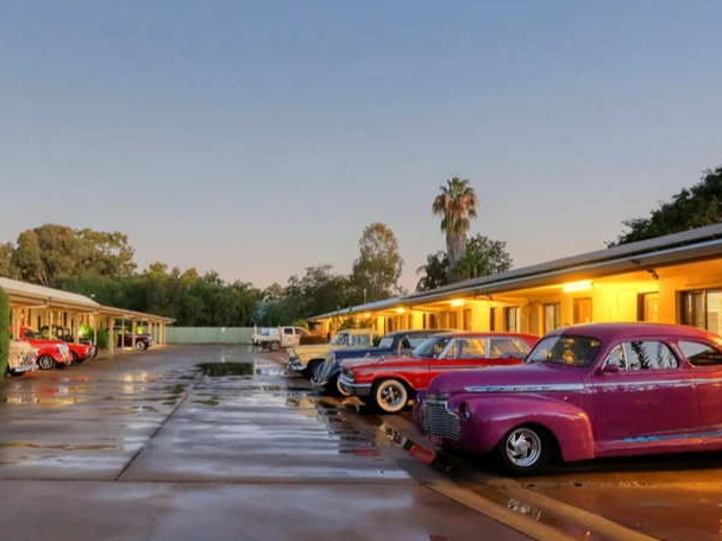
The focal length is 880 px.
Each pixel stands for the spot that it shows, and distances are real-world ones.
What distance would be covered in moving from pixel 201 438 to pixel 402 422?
423 cm

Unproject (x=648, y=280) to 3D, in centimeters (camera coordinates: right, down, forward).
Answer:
(606, 18, 2061)

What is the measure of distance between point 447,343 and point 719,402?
6.79m

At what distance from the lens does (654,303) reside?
20.7 metres

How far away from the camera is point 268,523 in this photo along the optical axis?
758 cm

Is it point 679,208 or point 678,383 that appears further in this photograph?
point 679,208

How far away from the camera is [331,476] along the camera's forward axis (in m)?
10.0

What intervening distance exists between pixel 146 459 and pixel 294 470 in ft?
6.15

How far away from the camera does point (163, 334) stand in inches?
2823

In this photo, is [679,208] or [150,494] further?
[679,208]

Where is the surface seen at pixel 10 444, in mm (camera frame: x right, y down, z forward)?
(-4809, 2403, 11560)

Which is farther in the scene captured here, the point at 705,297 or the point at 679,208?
the point at 679,208

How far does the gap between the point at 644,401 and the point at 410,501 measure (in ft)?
11.6

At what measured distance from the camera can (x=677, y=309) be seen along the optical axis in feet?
64.0

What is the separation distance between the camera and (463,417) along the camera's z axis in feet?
35.1

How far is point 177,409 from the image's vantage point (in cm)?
1690

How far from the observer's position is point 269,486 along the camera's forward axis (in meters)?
9.25

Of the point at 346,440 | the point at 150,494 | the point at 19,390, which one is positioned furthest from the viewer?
the point at 19,390

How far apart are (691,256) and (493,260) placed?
59.0 metres

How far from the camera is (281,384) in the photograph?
81.4ft

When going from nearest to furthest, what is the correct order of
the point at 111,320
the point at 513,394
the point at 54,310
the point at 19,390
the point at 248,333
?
the point at 513,394, the point at 19,390, the point at 54,310, the point at 111,320, the point at 248,333

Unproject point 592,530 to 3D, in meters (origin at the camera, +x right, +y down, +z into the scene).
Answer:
(1.88, 2.18, 7.97)

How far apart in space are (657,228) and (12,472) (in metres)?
44.4
